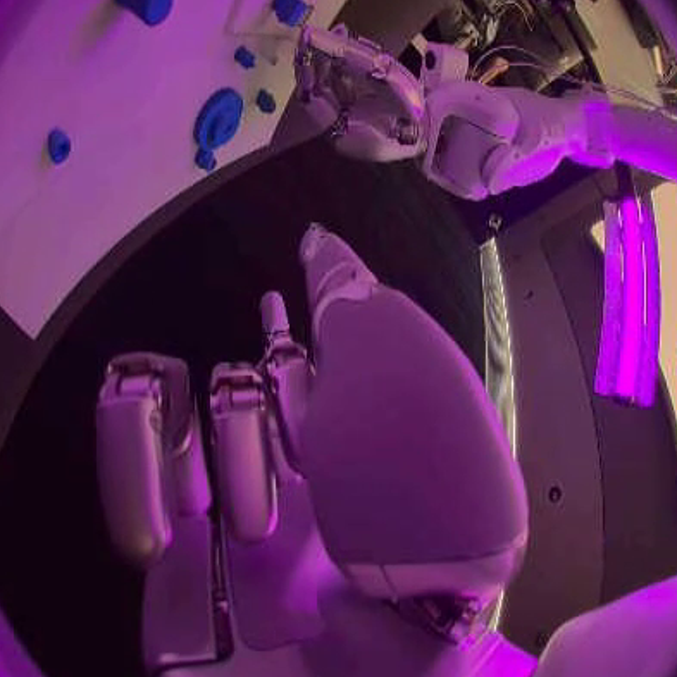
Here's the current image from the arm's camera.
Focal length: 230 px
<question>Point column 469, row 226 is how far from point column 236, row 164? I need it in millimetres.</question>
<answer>I get 2734 millimetres.</answer>
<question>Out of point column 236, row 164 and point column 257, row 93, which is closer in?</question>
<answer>It's point column 257, row 93.</answer>
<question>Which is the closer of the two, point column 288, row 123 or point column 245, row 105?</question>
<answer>Looks like point column 245, row 105.</answer>
